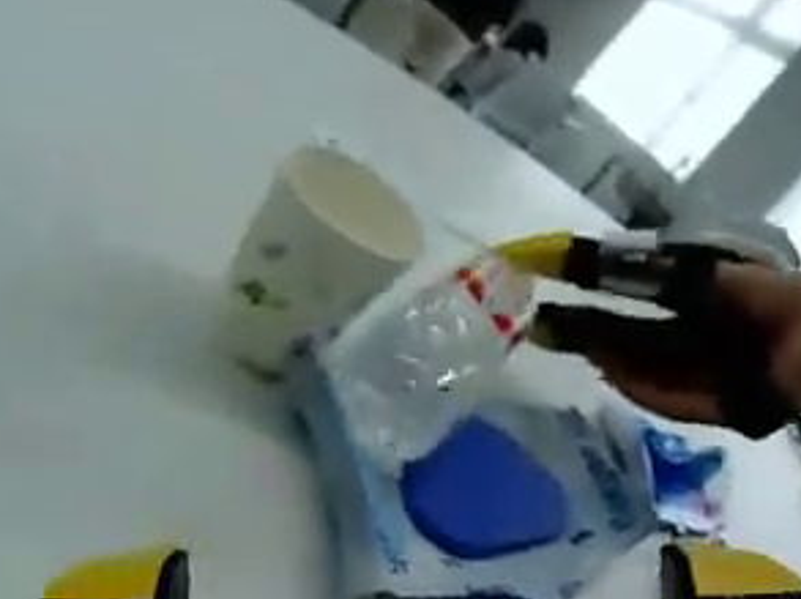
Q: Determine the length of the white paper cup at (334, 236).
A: 98 millimeters
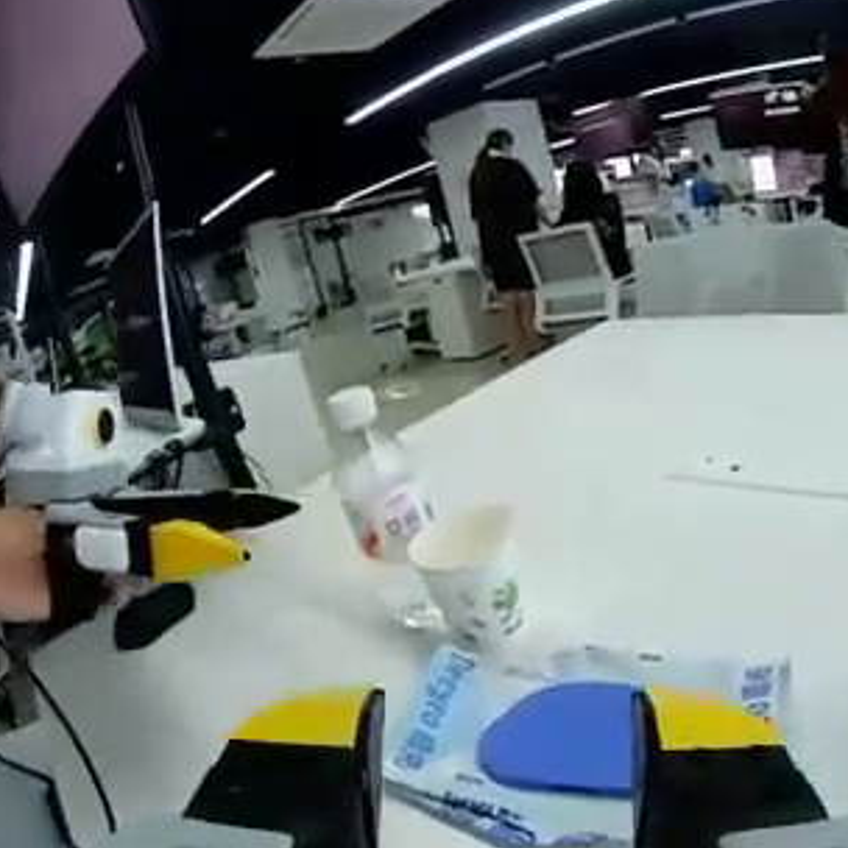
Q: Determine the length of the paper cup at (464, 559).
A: 87 millimeters
